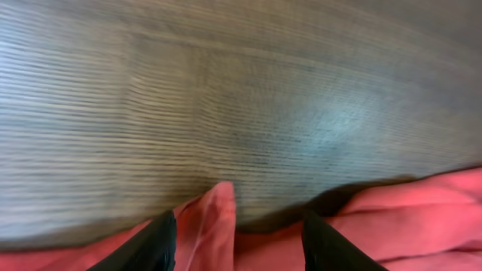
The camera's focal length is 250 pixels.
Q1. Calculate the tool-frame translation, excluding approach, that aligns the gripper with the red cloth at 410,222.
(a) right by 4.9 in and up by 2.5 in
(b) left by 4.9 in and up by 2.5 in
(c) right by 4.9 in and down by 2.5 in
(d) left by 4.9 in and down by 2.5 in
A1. (c) right by 4.9 in and down by 2.5 in

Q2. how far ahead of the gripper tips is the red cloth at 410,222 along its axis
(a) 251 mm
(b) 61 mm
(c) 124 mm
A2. (b) 61 mm

